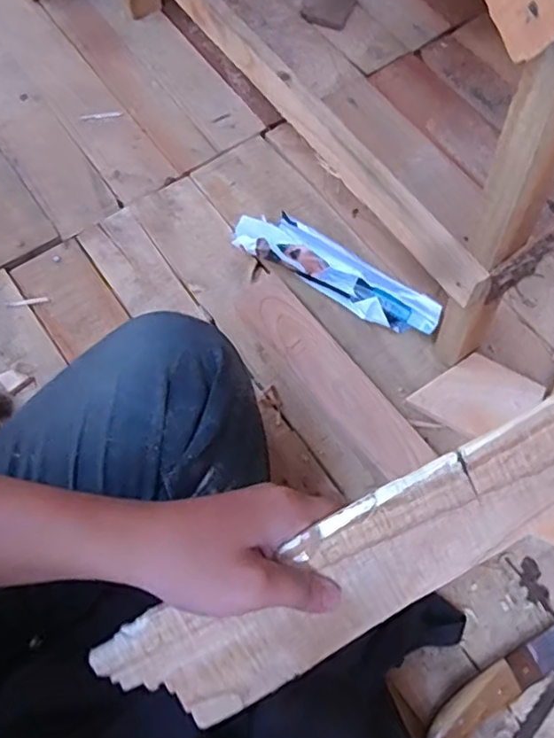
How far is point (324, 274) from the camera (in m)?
0.71
